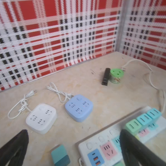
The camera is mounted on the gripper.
Operator: To get the tool pointing straight at the loose teal plug at (60, 156), which way do I go and by how much? Report lengths in centimeters.
Robot: Left: 3.6 centimeters, down: 20.5 centimeters
Operator: Left or right: which way must the jaws travel to line up with the white power strip at (84, 150)?
Robot: Right
Operator: Along the gripper's pointing direction, how far is the fingertip plane from the loose teal plug at (60, 156)? Report lengths in centimeters.
Robot: ~8.7 centimeters
Operator: I need the approach-axis distance from the fingertips to the white power strip at (84, 150). Report lengths in centimeters.
Robot: ~9.5 centimeters
